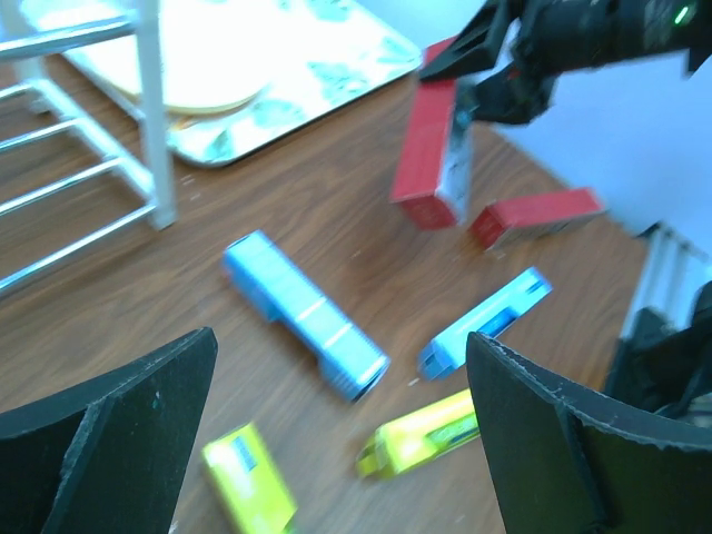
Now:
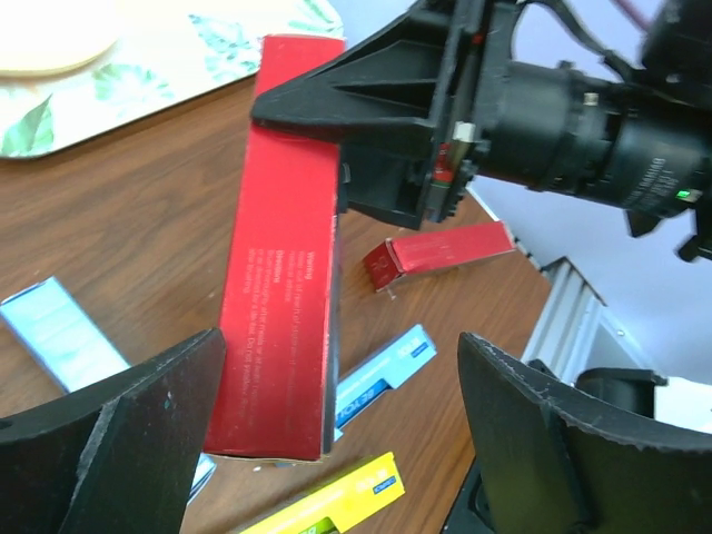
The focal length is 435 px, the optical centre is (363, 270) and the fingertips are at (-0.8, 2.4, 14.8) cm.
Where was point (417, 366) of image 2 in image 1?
[536, 299]
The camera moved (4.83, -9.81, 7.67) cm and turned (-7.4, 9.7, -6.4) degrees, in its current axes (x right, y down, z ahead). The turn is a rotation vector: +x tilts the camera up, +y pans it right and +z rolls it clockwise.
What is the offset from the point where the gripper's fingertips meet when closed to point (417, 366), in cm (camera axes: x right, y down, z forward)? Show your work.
Same point in image 1: (536, 299)
Lens distortion: small
Corrected for the turn = (536, 299) rotated by (7.4, -9.7, 6.4) degrees = (454, 257)
Parallax in y = 257 − 366 = -109 px
Pixels from centre = 257 − 270 = -13 px
Depth = (focal length × move down − pixels from centre × move ahead) ÷ parallax = (435 × (-9.81) − (-13) × 7.67) ÷ (-109) = (-4267.35 − (-99.71)) ÷ (-109) = -4167.64 ÷ (-109) = 38.2 cm
Right of the camera = (x − centre x) × depth ÷ focal length = (417 − 363) × 38.2 ÷ 435 = 4.7 cm
Down from the camera = (y − centre y) × depth ÷ focal length = (366 − 270) × 38.2 ÷ 435 = 8.4 cm
Offset = (right, down, depth) − fingertips = (4.7, 8.4, 38.2) − (-0.8, 2.4, 14.8) = (5.5, 6.0, 23.4) cm
Between the fingers? no
